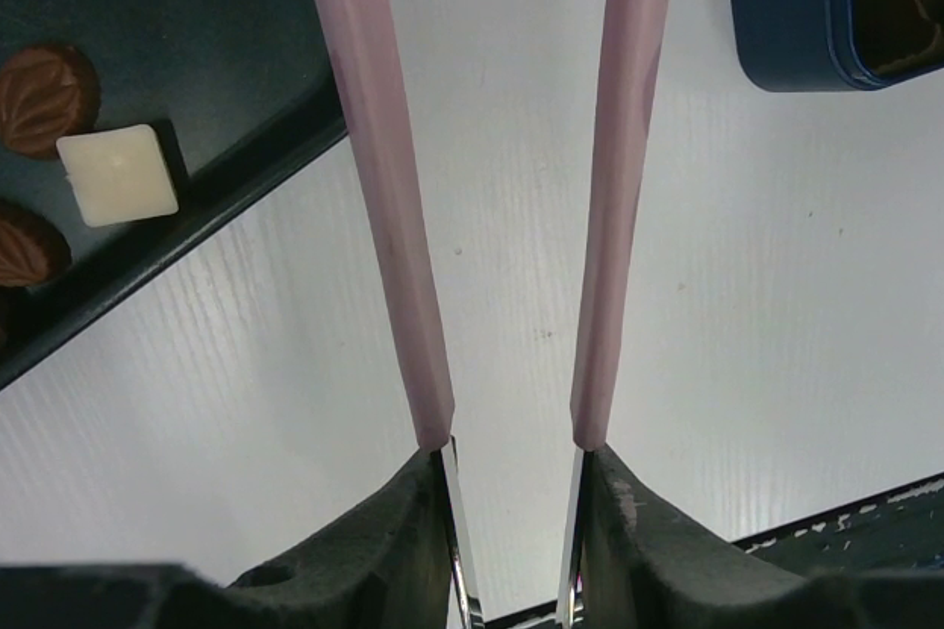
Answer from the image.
What's the depth to the chocolate near 43,97, in centimetres? No need to be exact.
=> 19
The black tray near 212,67: still ahead of the fingertips after they advance 20 cm in the direction they face? True or false?
=> false
How far left/right must the TCP travel to sit in line with the black tray near 212,67, in centimetres? No need to be exact. Count right as positive.
=> -10
Should the hand be moved left or right to match up with the chocolate near 43,97?
=> left
In the photo, does the cream square near 118,176 appear to the left of the hand? True or false?
=> true
How much further along its pointing direction must the tool tip go to reach the level of the cream square near 118,176, in centimetres? No need to be exact.
=> 9
